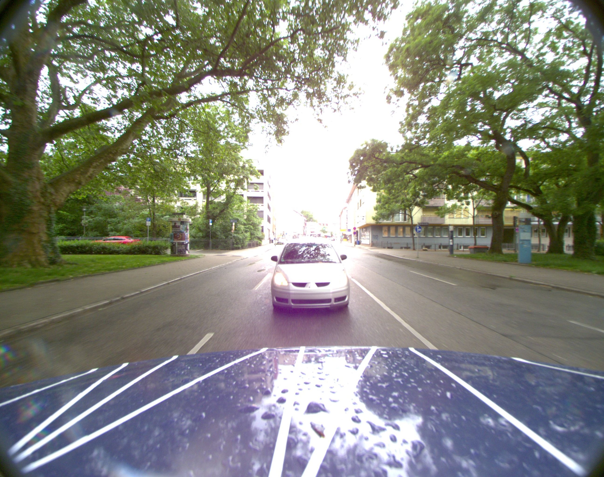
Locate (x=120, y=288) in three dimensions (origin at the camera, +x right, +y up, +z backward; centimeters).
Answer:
(-597, -156, -693)

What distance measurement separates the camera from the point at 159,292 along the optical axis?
693cm

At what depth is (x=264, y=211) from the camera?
1850 inches

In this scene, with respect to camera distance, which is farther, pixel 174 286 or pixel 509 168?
pixel 509 168

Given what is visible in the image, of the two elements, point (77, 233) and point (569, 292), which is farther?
point (77, 233)

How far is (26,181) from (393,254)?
23.1 m

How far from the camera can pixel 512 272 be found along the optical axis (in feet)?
33.1

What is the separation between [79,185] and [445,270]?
17.9m

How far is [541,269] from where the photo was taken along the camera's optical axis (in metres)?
10.3

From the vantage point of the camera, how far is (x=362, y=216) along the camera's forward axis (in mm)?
34504

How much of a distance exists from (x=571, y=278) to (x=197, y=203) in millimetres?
37917

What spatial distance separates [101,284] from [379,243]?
113ft

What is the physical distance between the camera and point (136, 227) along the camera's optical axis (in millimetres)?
27320

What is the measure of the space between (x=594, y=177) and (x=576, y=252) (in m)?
4.50

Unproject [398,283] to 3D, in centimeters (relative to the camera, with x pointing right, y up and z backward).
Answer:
(346, -154, -772)

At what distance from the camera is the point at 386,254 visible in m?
21.2

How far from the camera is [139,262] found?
1172 centimetres

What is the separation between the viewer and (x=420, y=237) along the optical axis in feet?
117

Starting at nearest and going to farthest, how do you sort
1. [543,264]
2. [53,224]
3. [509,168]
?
1. [53,224]
2. [543,264]
3. [509,168]

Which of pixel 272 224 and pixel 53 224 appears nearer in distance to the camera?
pixel 53 224

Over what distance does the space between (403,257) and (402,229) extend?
19.8 meters

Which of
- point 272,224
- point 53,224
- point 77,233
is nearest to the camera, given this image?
point 53,224

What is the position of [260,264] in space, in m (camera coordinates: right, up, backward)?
(-2.66, -1.49, -13.16)
